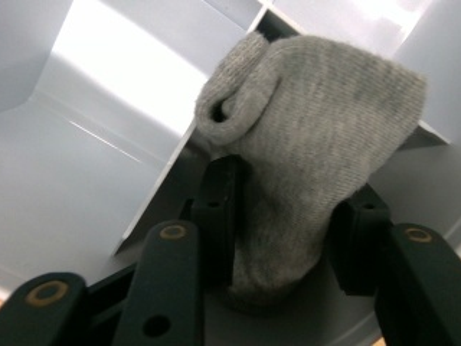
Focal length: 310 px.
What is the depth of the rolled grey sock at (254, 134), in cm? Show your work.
True span ≈ 4.4 cm
Edges: (200, 94), (343, 199)
Apparent span = √((343 - 200)² + (199 - 94)²) = 177 px
Distance = focal length × true span / apparent span = 310 × 4.4 / 177 = 7.7 cm
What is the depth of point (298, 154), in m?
0.077
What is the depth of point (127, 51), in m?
0.121
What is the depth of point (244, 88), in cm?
7.4
